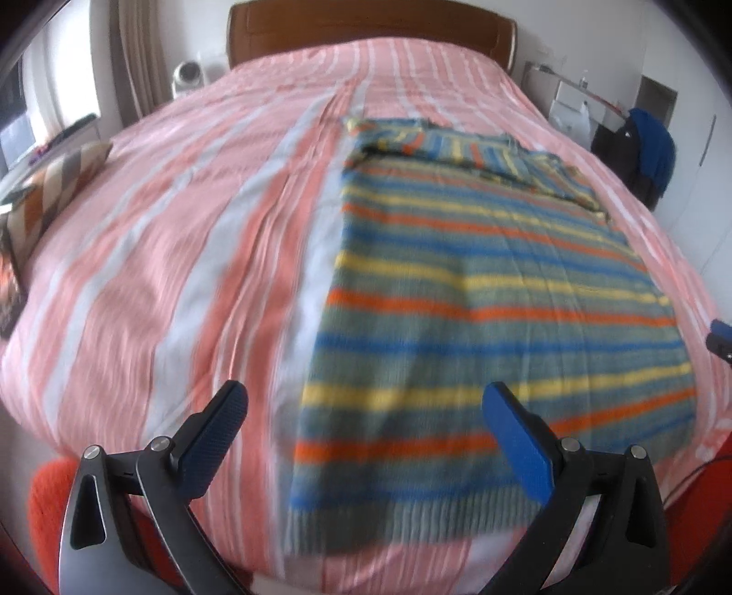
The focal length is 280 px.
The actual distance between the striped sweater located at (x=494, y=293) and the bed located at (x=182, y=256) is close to 0.223m.
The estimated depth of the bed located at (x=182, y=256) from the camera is 0.179m.
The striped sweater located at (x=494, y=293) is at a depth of 0.170m.
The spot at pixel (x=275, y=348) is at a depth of 0.144m.
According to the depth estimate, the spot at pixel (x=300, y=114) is 0.392m from the camera.
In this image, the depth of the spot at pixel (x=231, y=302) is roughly 0.159m.
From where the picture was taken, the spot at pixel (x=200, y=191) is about 0.235m away.
